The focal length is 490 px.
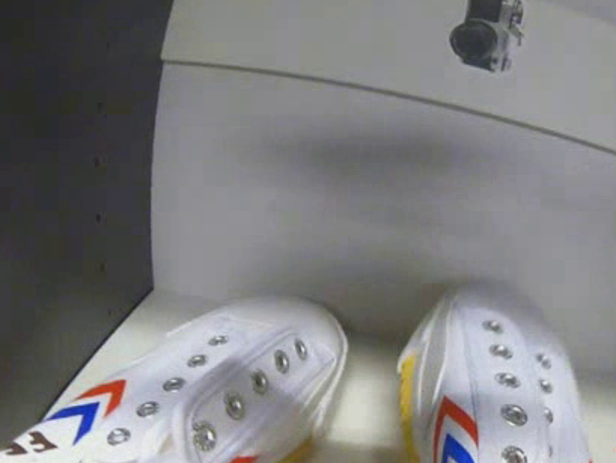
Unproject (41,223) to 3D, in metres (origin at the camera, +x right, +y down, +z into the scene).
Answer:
(-0.114, -0.008, 0.187)

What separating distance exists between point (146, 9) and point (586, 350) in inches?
12.80

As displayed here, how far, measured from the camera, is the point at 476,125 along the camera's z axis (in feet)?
0.722

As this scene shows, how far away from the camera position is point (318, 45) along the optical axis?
0.731ft

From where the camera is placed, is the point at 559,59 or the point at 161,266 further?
the point at 161,266

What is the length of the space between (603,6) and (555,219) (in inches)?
5.08

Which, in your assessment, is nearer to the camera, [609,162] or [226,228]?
[609,162]

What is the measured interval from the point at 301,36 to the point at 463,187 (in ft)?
0.383

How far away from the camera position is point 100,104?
0.208 m

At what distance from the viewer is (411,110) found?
225 millimetres

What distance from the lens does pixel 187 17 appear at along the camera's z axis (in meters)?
0.228

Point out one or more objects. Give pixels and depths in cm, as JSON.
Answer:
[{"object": "back wall", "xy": [445, 211], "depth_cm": 23.9}, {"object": "crossbar", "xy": [324, 32], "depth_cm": 22.0}]

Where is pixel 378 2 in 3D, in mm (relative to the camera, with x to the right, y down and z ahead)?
(24, -124, 209)

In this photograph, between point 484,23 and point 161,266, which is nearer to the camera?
point 484,23

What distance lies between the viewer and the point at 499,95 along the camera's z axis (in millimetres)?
212

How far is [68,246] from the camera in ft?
0.689

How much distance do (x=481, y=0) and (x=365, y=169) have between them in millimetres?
110

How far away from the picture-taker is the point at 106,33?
190 millimetres
